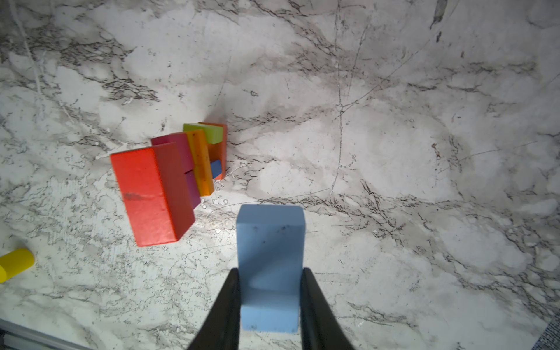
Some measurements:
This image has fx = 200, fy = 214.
How far from the camera would you say the spot at x=232, y=47 is? -> 213 millimeters
Depth of the spot at x=336, y=131 from the viewer? -> 224 millimeters
How long would a straight line from the red bar at x=148, y=194 to the matte pale-blue rectangular block at x=270, y=266 be? -> 89 millimeters
